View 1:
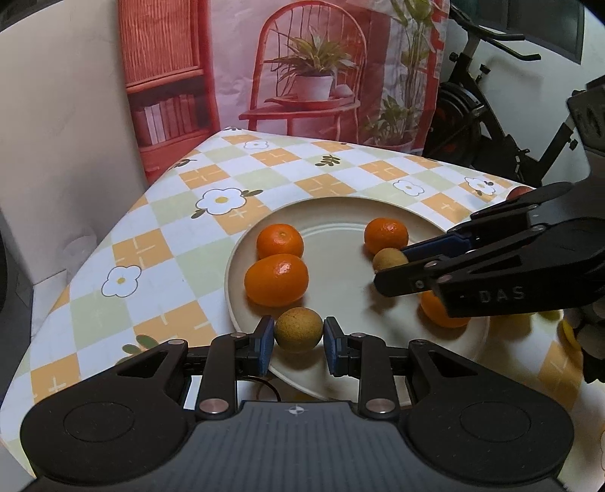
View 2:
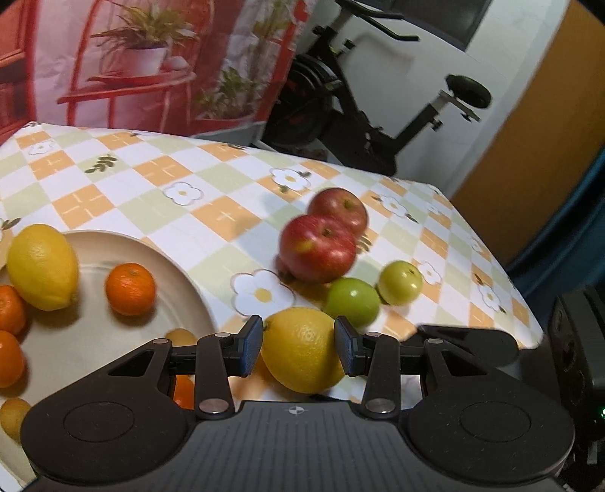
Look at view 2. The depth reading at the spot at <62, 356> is 13 centimetres.
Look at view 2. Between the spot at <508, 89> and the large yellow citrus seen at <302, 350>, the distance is 151 centimetres.
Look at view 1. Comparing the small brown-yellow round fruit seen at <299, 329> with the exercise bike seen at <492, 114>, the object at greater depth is the exercise bike.
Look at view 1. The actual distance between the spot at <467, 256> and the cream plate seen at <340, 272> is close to 11 centimetres.
